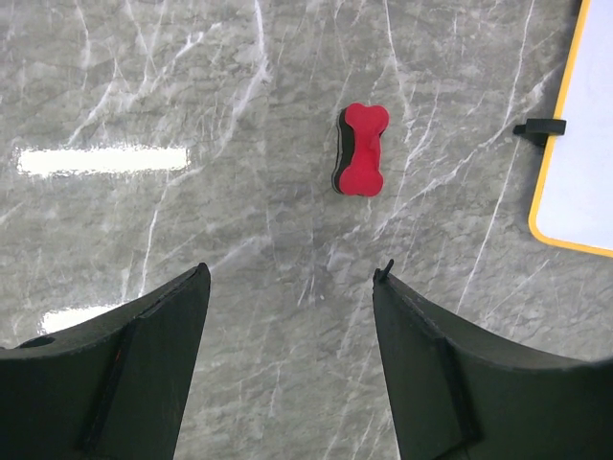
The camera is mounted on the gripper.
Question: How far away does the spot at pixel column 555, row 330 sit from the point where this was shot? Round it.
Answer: approximately 40 centimetres

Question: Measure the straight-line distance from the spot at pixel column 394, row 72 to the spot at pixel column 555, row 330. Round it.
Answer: approximately 32 centimetres

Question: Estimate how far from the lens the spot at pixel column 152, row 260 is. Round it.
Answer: approximately 29 centimetres

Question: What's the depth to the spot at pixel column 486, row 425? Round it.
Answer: approximately 6 centimetres

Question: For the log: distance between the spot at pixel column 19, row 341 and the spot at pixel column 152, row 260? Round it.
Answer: approximately 11 centimetres

